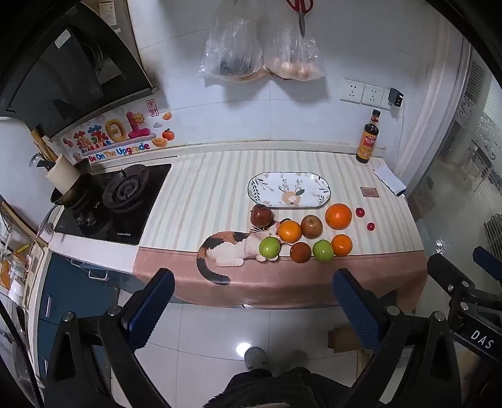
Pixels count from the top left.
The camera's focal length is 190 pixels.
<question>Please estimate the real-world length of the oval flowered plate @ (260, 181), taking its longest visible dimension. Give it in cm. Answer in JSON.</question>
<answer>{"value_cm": 28.4}</answer>
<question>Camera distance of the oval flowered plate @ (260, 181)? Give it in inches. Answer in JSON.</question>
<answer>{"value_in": 26.5}</answer>
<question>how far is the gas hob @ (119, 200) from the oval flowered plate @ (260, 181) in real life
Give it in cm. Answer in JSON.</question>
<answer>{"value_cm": 59.0}</answer>
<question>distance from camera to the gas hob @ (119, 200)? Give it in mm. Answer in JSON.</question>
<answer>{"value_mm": 666}</answer>
